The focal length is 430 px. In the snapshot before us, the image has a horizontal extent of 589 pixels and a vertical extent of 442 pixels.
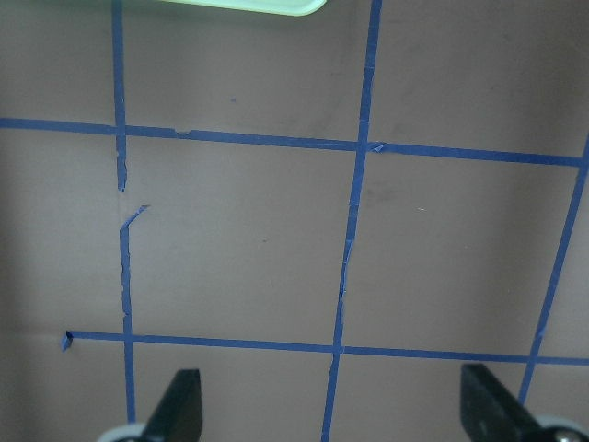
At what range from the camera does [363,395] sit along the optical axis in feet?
1.721

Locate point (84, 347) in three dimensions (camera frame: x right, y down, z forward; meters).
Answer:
(-0.247, 0.146, 0.498)

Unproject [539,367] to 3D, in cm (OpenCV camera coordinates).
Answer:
(29.6, 17.7, 51.7)

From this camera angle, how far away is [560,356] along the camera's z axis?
513 mm

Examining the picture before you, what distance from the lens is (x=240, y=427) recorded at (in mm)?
536

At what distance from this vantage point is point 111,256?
0.465 meters

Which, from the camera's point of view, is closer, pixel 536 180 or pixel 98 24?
pixel 98 24

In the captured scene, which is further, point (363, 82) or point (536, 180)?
point (536, 180)

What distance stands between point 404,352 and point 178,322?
0.878 feet

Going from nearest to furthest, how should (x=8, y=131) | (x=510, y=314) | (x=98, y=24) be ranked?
(x=98, y=24) < (x=8, y=131) < (x=510, y=314)

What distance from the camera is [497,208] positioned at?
45.6 centimetres

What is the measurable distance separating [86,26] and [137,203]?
17.3cm

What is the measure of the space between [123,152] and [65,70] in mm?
91

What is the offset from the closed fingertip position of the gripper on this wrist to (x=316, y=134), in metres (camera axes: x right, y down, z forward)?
(0.008, -0.146, 0.269)

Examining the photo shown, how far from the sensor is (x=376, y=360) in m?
0.510

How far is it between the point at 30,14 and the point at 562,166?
0.542 metres

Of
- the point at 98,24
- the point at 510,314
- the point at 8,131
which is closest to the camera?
the point at 98,24

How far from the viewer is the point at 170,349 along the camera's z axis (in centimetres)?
50.0

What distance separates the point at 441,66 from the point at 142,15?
286 mm

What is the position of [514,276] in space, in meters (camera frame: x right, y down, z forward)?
(0.247, 0.061, 0.481)

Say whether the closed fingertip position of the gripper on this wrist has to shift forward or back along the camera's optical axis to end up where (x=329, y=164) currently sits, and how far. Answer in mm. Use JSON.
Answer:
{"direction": "forward", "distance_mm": 278}

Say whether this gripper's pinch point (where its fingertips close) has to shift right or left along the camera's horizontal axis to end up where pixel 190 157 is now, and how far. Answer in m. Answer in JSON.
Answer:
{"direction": "left", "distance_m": 0.119}

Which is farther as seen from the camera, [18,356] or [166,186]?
[18,356]

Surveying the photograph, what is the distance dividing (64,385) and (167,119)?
347 millimetres

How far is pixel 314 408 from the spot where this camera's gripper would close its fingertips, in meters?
0.407

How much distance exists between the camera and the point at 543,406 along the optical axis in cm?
53.4

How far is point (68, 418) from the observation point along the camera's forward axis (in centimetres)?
52.8
